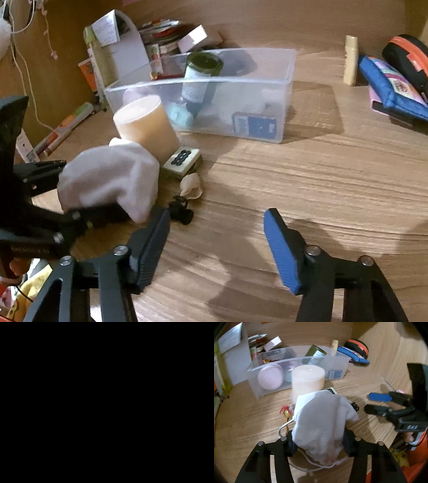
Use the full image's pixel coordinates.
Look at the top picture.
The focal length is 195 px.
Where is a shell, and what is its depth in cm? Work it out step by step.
Position in the image: (191, 186)
Opposite edges: (190, 173), (190, 200)
Size in the image = 200 - 173 = 27 px
Real size ≈ 2.3 cm
Distance from the camera = focal length * real size / size in the image = 195 * 2.3 / 27 = 16.6 cm
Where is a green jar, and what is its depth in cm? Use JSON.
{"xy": [201, 80], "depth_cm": 18.1}
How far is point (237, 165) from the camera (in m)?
0.189
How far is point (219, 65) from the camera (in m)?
0.182
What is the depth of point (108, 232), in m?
0.152
